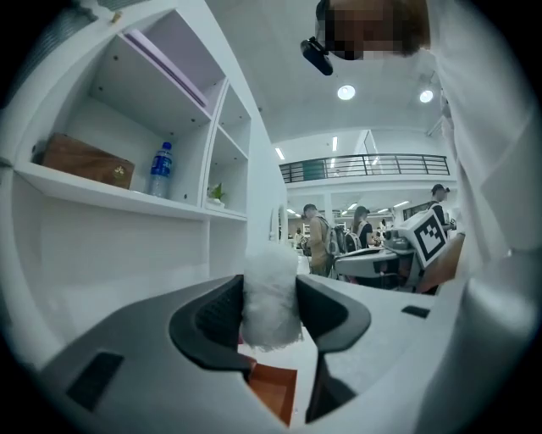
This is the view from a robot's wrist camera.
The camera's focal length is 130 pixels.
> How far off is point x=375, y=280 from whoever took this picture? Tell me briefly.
Somewhere near 15.7 cm.
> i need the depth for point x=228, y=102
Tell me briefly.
Maybe 53.6 cm.
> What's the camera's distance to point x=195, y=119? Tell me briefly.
Around 33.7 cm.
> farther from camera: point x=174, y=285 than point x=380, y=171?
no
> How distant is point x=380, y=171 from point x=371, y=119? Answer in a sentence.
My estimate is 202.1 cm.
